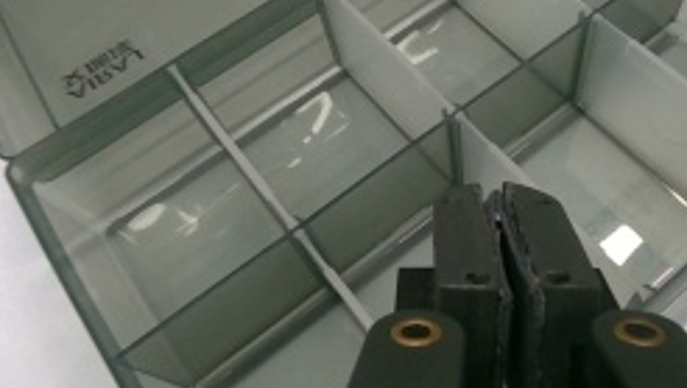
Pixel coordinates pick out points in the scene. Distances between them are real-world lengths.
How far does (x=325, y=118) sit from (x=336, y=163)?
0.018 m

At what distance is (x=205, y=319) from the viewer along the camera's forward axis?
0.145 meters

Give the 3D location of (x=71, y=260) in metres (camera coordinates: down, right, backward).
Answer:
(0.016, -0.063, -0.153)

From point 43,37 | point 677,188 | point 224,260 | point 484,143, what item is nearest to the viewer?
point 484,143

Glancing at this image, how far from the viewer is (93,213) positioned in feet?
0.656

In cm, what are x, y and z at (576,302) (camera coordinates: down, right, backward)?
(1.1, 2.4, -6.0)

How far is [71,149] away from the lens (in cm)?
17.3

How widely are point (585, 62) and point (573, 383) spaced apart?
0.425 feet

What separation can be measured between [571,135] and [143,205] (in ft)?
0.447

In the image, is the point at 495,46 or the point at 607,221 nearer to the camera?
the point at 607,221

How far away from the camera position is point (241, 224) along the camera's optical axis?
0.192 m

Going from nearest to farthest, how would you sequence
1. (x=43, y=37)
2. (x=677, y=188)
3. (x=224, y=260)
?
(x=677, y=188) → (x=224, y=260) → (x=43, y=37)

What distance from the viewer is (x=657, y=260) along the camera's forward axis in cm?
16.0

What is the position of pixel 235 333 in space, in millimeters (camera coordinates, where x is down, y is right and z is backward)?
(36, -27, -162)

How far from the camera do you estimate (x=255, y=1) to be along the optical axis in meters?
0.234

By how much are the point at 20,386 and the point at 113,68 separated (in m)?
0.098

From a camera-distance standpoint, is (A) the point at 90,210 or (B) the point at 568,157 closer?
(B) the point at 568,157

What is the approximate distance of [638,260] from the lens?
161 millimetres

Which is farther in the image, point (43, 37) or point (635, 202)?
point (43, 37)

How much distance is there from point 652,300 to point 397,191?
0.223ft

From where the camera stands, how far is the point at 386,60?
167 millimetres

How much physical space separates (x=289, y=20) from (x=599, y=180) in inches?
4.10

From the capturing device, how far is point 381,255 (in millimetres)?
176
